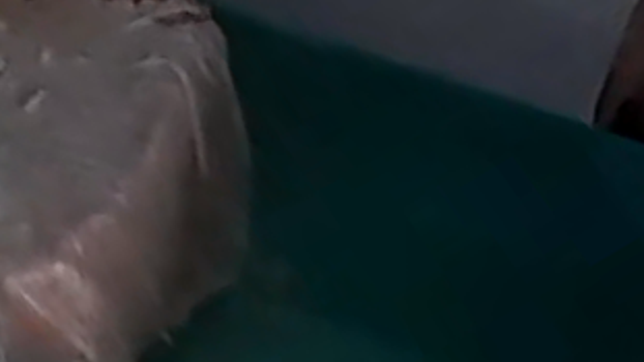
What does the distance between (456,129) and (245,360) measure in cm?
12.2

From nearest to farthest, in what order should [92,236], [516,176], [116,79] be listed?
[92,236]
[116,79]
[516,176]

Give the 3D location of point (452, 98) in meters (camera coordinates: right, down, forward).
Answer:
(0.045, -0.029, 0.432)

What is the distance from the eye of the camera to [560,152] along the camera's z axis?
405 millimetres

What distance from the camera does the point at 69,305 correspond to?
30.5cm

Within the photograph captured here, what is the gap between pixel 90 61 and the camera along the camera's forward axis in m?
0.343

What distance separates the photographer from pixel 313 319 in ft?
1.173

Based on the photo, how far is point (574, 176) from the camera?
0.396 m

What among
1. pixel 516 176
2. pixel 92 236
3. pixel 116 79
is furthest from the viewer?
pixel 516 176

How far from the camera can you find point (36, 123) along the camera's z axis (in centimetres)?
32.9

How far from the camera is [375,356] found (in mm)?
349

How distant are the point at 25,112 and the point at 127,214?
0.045m

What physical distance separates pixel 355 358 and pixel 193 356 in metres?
0.045

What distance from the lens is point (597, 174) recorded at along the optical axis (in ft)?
1.293

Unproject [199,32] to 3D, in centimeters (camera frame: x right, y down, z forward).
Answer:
(-3.5, -4.2, 35.4)

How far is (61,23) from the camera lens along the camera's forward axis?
357 mm

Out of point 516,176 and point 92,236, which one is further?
point 516,176

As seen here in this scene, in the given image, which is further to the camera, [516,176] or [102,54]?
[516,176]

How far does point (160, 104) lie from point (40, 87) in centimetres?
3.5

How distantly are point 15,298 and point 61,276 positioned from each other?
1.2 centimetres

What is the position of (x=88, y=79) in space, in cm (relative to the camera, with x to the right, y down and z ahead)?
(-6.4, -2.8, 33.9)
